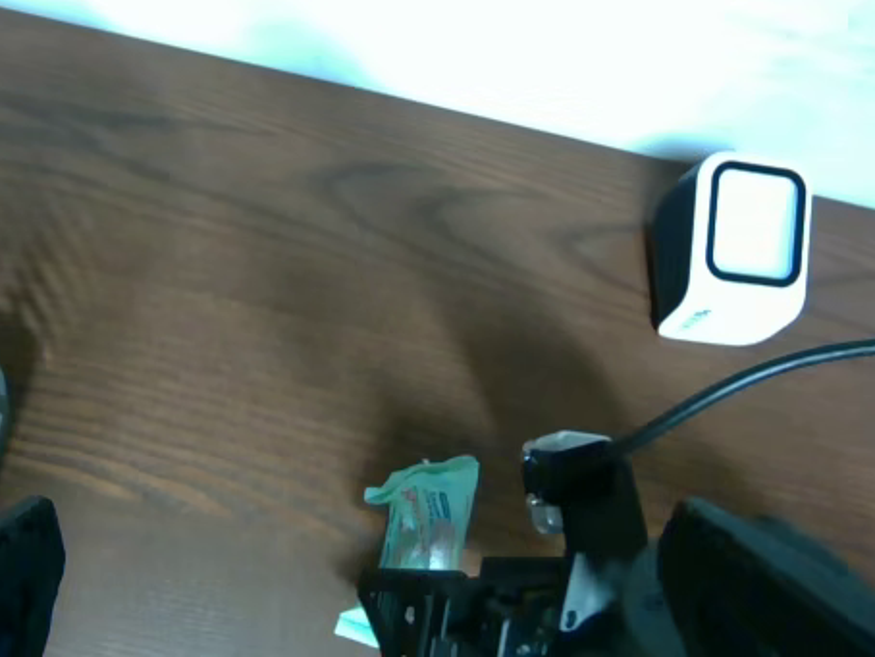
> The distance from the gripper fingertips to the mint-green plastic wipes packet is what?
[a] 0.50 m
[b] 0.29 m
b
